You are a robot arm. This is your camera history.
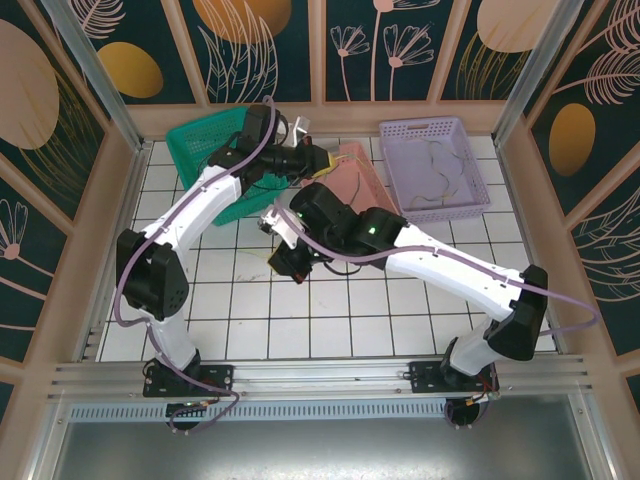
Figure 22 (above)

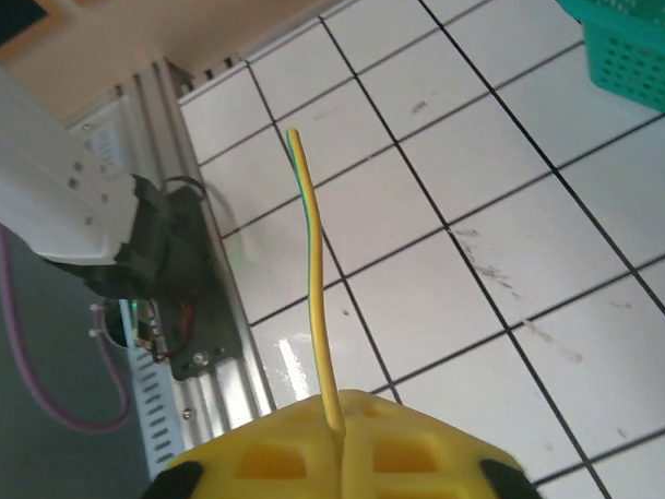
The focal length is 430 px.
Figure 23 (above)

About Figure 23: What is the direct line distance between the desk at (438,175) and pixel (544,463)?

About 24.1 cm

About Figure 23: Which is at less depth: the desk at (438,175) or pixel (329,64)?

The desk at (438,175)

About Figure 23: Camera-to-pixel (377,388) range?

About 34.5 cm

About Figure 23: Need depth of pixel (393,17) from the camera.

About 47.1 cm

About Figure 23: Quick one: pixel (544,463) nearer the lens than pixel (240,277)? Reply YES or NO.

YES

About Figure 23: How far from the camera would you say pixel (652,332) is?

About 30.1 cm

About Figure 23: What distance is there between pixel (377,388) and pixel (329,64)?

About 34.3 cm

